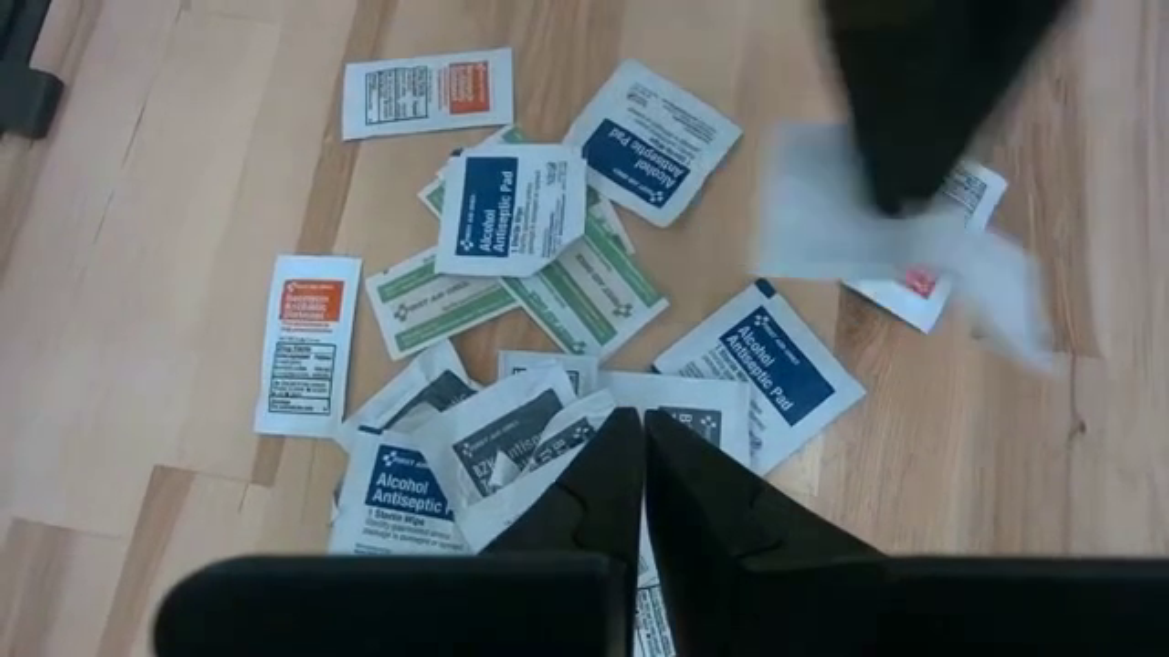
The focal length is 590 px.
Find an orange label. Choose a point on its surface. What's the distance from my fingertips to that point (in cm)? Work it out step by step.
Where the fingertips would meet: pixel (643, 431), depth ~ 10.9 cm
Orange label: pixel (311, 298), depth ~ 20.8 cm
Ahead = object depth - fingertip depth = 20.8 - 10.9 = 9.9 cm
Right of the fingertips ~ -10.7 cm
Down from the fingertips ~ -3.0 cm
Straight-line distance = sqrt(ahead**2 + right**2 + down**2) = sqrt(9.9**2 + (-10.7)**2 + (-3.0)**2) = 14.9 cm
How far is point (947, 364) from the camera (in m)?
0.192
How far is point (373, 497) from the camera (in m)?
0.180
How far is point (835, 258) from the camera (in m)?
0.123
